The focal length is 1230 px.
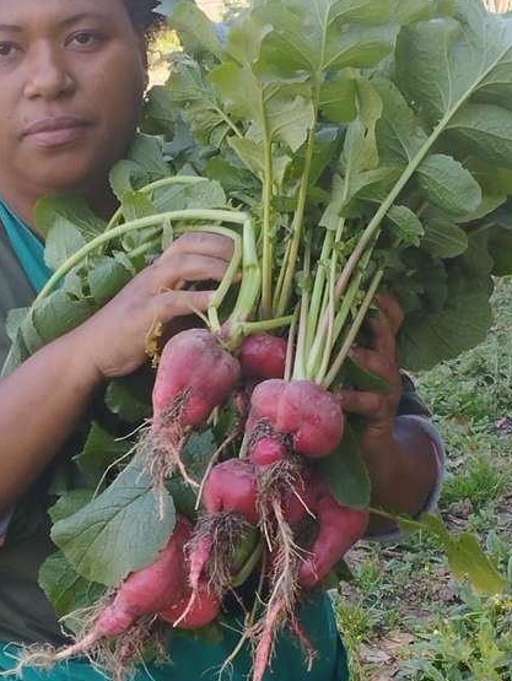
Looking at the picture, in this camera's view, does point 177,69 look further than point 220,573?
Yes

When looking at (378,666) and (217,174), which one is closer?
(217,174)

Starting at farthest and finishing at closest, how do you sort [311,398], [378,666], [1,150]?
[378,666]
[1,150]
[311,398]

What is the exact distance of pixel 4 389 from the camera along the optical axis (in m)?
1.27

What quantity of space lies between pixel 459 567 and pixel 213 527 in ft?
1.16

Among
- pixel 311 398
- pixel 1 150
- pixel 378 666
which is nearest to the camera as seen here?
pixel 311 398

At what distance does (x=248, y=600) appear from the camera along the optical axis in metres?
1.45

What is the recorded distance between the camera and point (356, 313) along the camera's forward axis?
1.36 meters

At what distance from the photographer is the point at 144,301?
1.26 metres

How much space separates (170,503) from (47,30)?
0.58m

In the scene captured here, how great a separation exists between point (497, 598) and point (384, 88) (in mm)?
2888

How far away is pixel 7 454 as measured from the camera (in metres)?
1.26

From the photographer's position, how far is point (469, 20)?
1373 mm

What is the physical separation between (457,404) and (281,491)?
13.7 ft

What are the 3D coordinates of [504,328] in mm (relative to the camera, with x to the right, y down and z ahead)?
(1213, -58, 6051)

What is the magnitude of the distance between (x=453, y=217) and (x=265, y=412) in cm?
31

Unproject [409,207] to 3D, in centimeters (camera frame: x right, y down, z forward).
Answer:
(17, -15, 139)

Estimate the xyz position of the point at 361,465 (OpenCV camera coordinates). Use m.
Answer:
(0.12, 0.14, 1.34)

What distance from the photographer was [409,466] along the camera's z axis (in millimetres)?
1537

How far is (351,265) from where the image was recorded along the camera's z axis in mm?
1315

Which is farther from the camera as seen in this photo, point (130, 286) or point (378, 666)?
point (378, 666)

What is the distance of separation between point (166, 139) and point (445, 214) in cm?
42

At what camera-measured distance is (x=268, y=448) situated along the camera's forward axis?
4.09 ft
